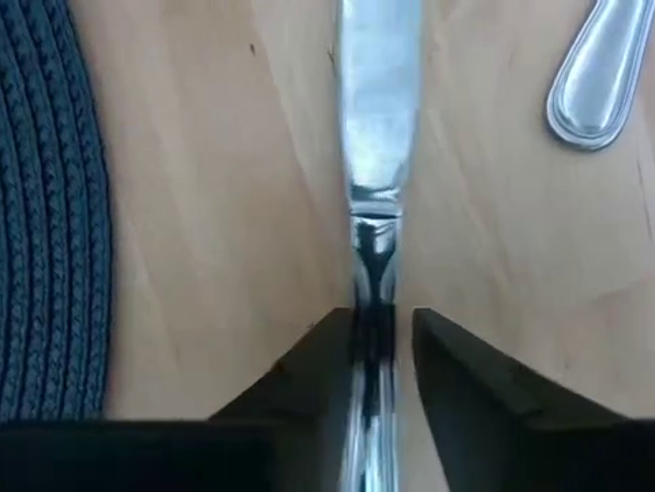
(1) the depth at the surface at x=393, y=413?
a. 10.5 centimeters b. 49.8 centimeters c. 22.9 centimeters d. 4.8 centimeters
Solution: a
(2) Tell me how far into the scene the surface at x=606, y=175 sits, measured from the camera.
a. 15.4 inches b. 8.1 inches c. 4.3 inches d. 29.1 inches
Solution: c
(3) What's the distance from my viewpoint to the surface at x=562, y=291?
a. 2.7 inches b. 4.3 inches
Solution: b
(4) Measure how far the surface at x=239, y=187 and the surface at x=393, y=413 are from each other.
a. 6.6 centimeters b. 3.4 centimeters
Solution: a
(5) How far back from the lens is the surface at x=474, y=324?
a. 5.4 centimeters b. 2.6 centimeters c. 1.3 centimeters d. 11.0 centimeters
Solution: d
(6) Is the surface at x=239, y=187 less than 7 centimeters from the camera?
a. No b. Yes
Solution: a
